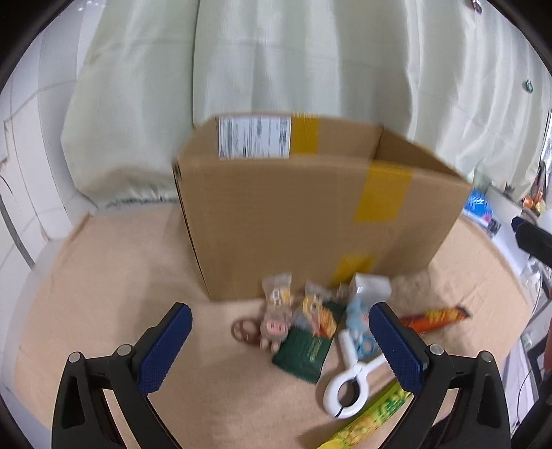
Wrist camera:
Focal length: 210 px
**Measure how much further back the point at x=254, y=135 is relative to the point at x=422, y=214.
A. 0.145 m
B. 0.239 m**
A

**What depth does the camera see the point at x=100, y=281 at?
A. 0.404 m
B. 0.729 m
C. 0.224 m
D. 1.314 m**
C

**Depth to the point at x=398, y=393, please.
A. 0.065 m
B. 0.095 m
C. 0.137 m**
C

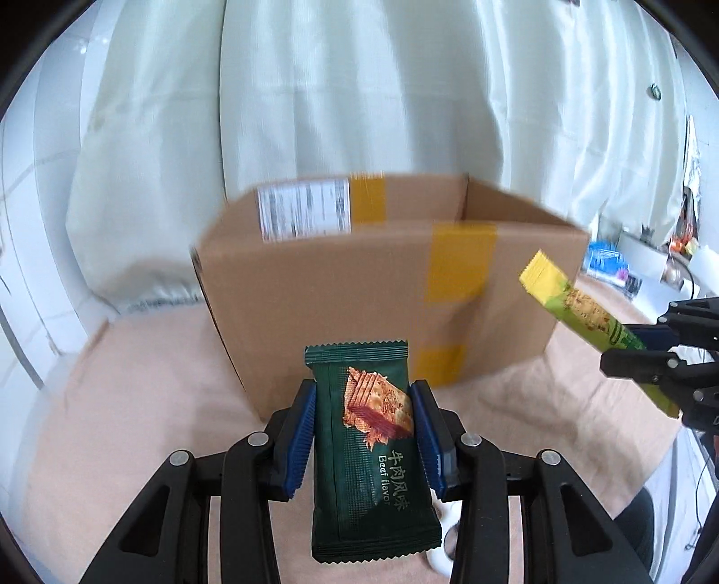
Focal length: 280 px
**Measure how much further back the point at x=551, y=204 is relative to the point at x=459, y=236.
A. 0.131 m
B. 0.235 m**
B

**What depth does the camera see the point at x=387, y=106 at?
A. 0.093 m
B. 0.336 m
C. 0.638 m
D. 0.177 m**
B

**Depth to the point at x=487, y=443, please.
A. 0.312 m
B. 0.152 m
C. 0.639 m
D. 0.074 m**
D

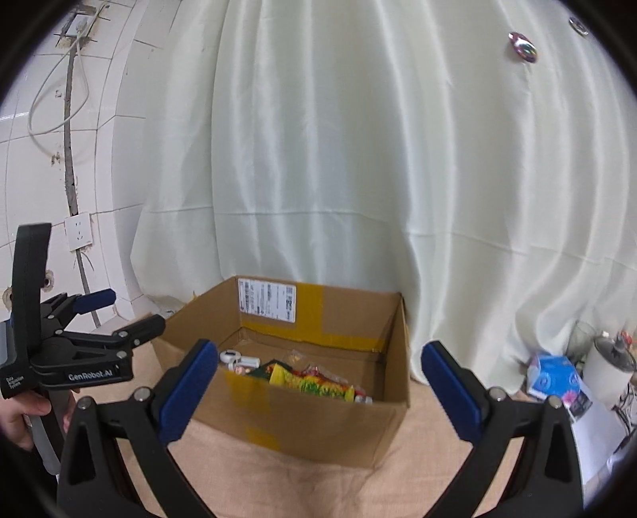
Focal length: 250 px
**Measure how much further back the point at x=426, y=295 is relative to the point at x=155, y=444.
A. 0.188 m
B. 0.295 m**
B

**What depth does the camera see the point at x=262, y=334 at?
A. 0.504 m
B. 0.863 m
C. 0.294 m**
A

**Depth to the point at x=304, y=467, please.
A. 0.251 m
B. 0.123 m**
A

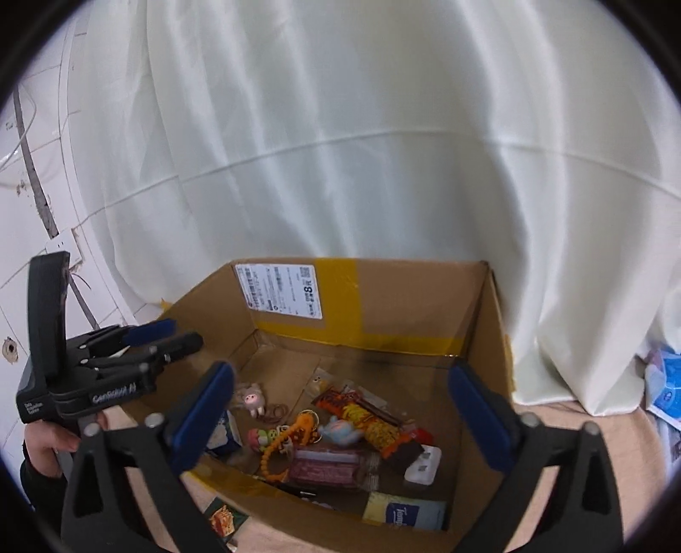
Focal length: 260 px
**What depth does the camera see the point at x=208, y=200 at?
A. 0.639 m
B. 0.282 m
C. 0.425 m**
B

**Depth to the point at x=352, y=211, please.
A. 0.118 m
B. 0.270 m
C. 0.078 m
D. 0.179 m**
B

